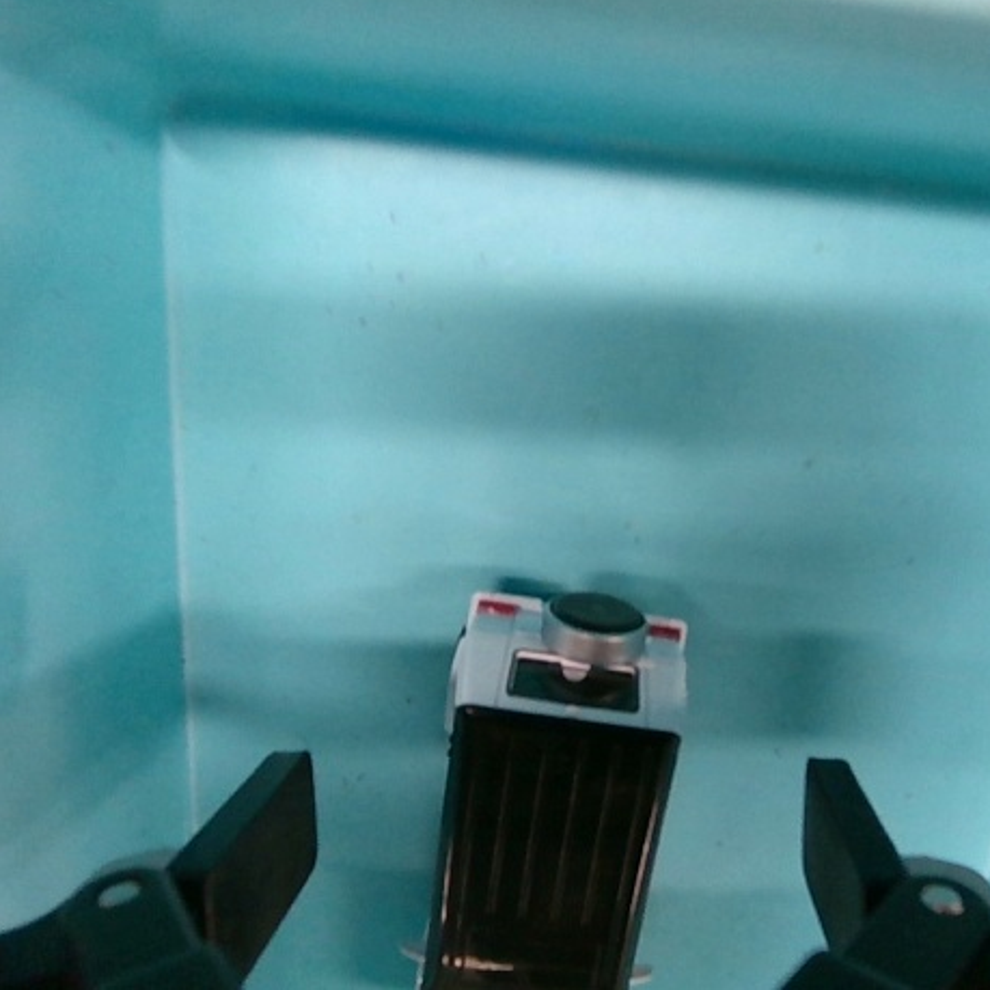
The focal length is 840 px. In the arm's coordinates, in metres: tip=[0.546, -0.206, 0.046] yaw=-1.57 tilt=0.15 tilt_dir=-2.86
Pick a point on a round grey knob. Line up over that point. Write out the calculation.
Round grey knob: pixel (589, 628)
Where the gripper would land: (567, 779)
Gap right in the picture ≈ 0.005 m
Gap up in the picture ≈ 0.026 m
Picture right, in the arm's axes = (cos(yaw), sin(yaw)) = (cos(-1.57), sin(-1.57)) = (0.001, -1.000)
Picture up, in the arm's axes = (-sin(yaw), cos(yaw)) = (1.000, 0.001)
Move = gap right × picture right + gap up × picture up = 0.005 × (0.001, -1.000) + 0.026 × (1.000, 0.001) = (0.026, -0.005) m
Goal = tip + move = (0.546, -0.206) + (0.026, -0.005) = (0.572, -0.211) m
Distance to move = √(0.026² + (-0.005)²) = 0.026 m
Lined up before moving (within 0.02 m)? 0.026 ≥ 0.02, so no
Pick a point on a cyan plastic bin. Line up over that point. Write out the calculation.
Cyan plastic bin: pixel (829, 309)
Where the gripper would land: (567, 779)
Gap right in the picture ≈ 0.060 m
Gap up in the picture ≈ 0.088 m
Picture right, in the arm's axes = (cos(yaw), sin(yaw)) = (cos(-1.57), sin(-1.57)) = (0.001, -1.000)
Picture up, in the arm's axes = (-sin(yaw), cos(yaw)) = (1.000, 0.001)
Move = gap right × picture right + gap up × picture up = 0.060 × (0.001, -1.000) + 0.088 × (1.000, 0.001) = (0.088, -0.060) m
Goal = tip + move = (0.546, -0.206) + (0.088, -0.060) = (0.634, -0.266) m
Distance to move = √(0.088² + (-0.060)²) = 0.107 m
Lined up before moving (within 0.02 m)? 0.107 ≥ 0.02, so no
